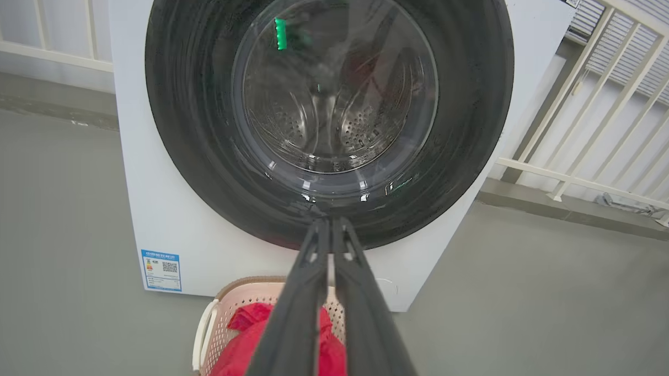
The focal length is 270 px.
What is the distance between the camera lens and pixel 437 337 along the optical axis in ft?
1.88

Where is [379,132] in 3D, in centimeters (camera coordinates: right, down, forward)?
(6.8, -8.4, 40.1)

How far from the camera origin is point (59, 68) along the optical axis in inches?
32.92

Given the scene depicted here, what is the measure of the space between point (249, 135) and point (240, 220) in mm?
126

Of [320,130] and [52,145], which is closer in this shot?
[320,130]

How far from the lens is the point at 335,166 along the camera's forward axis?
0.43 m

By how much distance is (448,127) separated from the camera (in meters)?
0.35

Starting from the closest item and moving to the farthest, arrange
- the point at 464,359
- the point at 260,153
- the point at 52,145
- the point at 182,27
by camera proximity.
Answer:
the point at 182,27 < the point at 260,153 < the point at 464,359 < the point at 52,145

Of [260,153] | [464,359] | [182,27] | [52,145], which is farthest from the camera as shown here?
[52,145]

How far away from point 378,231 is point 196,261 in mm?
314

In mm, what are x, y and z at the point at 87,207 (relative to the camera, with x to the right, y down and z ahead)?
(-550, 43, 589)

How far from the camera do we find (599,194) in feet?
3.11

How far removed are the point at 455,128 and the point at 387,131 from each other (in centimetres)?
9.4

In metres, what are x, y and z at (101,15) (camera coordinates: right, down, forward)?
(-0.689, -0.508, 0.743)

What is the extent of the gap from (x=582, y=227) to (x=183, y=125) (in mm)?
1305

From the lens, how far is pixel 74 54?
0.79 meters

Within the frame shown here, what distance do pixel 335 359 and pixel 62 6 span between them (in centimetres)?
116.7

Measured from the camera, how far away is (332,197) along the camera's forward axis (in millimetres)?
414

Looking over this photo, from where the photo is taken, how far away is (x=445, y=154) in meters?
0.37

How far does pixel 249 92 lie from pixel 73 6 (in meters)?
0.86

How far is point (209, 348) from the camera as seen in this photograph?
355mm

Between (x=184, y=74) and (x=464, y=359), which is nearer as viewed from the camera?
(x=184, y=74)
